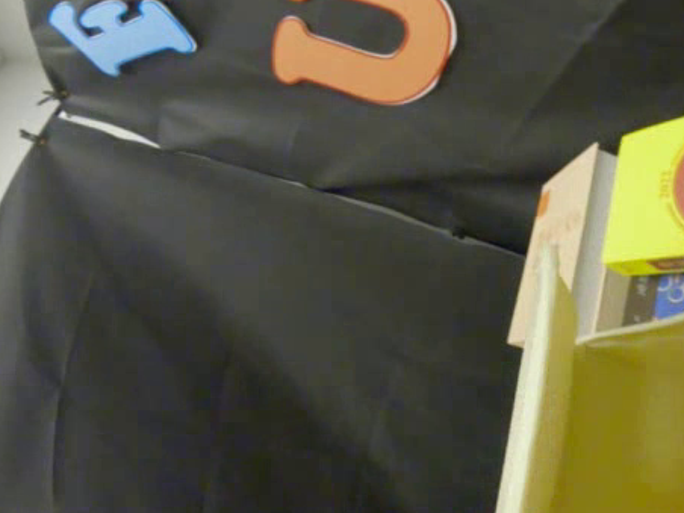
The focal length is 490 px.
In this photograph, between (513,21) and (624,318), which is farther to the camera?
(513,21)

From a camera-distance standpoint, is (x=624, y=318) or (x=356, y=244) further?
(x=356, y=244)

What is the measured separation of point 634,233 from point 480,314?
0.589m

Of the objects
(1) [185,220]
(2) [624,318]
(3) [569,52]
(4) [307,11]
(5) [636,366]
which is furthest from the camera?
(1) [185,220]

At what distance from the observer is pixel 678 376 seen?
0.983 feet

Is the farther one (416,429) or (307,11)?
(416,429)

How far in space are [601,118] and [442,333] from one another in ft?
1.857

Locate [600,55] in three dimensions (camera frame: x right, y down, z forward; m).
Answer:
(0.292, -0.304, 0.502)

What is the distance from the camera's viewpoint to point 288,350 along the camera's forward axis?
985mm

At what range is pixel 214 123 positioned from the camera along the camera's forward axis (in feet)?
3.380

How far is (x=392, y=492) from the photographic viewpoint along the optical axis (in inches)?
34.93

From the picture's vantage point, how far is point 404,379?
94.1 centimetres

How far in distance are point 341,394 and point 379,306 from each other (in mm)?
217

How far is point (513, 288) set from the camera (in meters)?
0.954

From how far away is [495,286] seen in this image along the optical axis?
0.961 metres

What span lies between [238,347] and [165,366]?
188 millimetres

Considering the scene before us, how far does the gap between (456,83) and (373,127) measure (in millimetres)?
205

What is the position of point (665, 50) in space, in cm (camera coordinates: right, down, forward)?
(35.0, -30.4, 44.1)

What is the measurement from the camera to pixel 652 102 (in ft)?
1.707

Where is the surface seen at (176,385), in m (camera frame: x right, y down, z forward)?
(-0.383, 0.296, 0.995)

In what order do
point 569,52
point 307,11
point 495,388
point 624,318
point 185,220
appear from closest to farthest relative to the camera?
point 624,318, point 569,52, point 307,11, point 495,388, point 185,220

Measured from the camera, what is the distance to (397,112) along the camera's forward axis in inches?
30.80

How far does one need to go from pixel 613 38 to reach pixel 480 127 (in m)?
0.285
